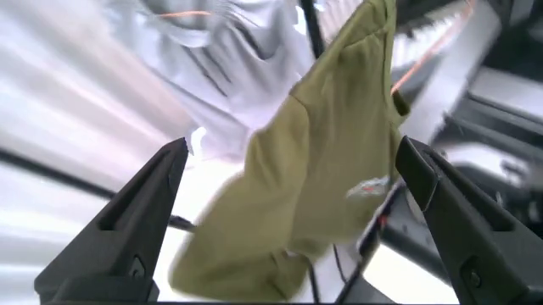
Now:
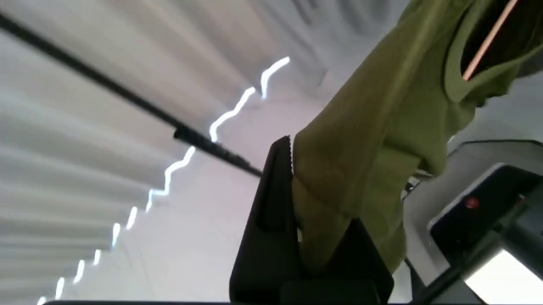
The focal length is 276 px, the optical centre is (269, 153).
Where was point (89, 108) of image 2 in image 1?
[0, 195]
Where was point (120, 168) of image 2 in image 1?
[41, 256]
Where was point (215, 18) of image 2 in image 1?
[139, 91]
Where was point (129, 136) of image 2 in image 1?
[52, 219]
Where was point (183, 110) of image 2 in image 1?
[113, 181]
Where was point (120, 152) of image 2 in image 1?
[41, 238]
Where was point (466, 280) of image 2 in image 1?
[362, 275]
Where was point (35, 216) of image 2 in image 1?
out of view
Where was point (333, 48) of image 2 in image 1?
[248, 111]
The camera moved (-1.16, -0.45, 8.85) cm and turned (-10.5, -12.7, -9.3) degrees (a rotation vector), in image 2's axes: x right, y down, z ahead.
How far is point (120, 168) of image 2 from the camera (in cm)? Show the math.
Match in image 1: (41, 256)
Lens distortion: small
Without the rotation = (41, 256) rotated by (10.5, 12.7, 9.3) degrees = (128, 165)
Parallax in x = 128 - 120 = 8 px, too small to triangulate
Depth ~ 139.4 cm
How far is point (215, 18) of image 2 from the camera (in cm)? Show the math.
Match in image 1: (139, 91)
Lens distortion: small
Without the rotation = (139, 91) rotated by (10.5, 12.7, 9.3) degrees = (217, 26)
Parallax in y = 26 - 18 = 8 px, too small to triangulate
Depth ~ 116.2 cm
